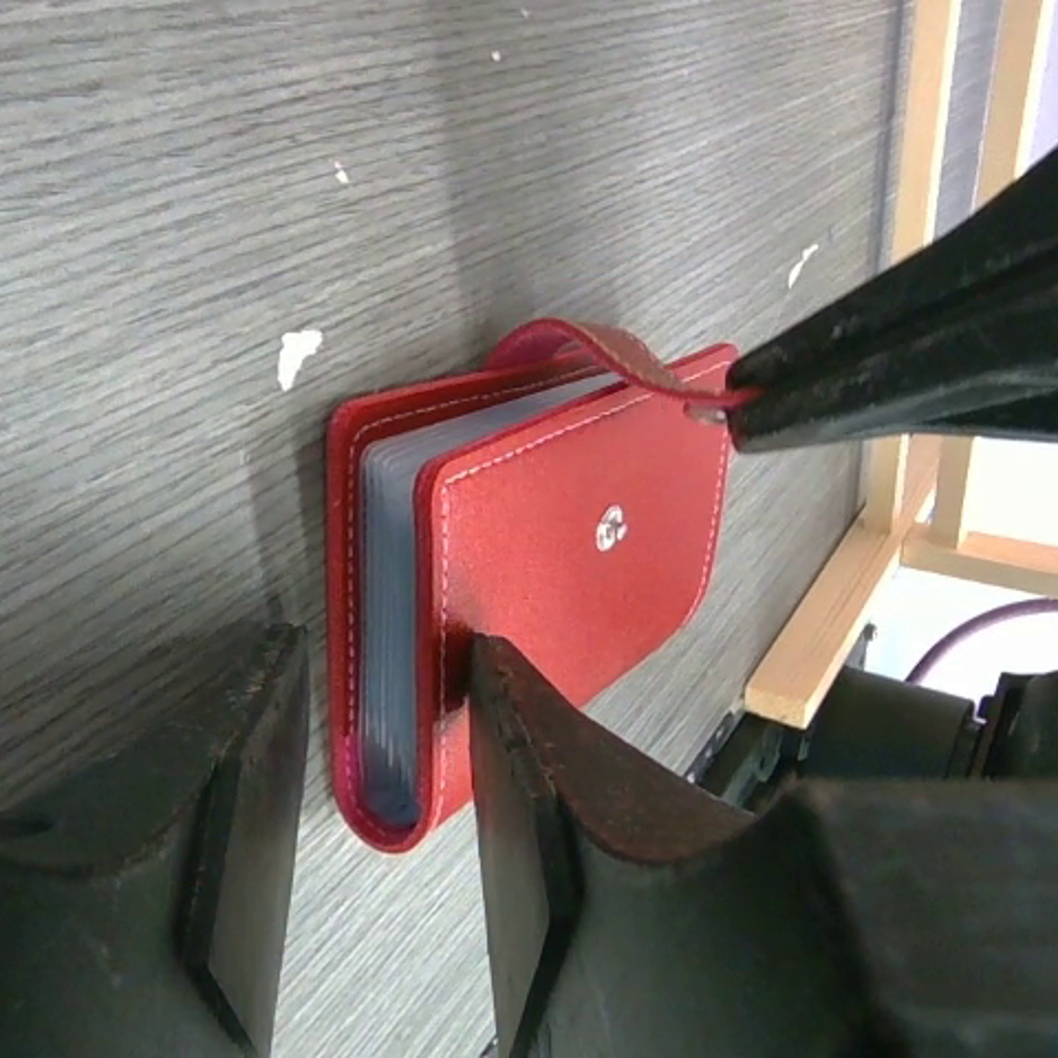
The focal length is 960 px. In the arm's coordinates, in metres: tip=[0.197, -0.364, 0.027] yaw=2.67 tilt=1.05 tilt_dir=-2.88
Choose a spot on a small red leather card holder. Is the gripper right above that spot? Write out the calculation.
Small red leather card holder: pixel (552, 556)
Going straight down, the gripper lands at: (383, 649)
Error right in the image ≈ 0.029 m
Error up in the image ≈ 0.011 m
Image right, in the arm's axes = (cos(yaw), sin(yaw)) = (cos(2.67), sin(2.67)) = (-0.891, 0.454)
Image up, in the arm's axes = (-sin(yaw), cos(yaw)) = (-0.454, -0.891)
Move = error right × image right + error up × image up = 0.029 × (-0.891, 0.454) + 0.011 × (-0.454, -0.891) = (-0.031, 0.003) m
Goal = tip + move = (0.197, -0.364) + (-0.031, 0.003) = (0.166, -0.361) m
Distance to move = √((-0.031)² + 0.003²) = 0.031 m
Lined up (within 0.02 m)? 0.031 ≥ 0.02, so no
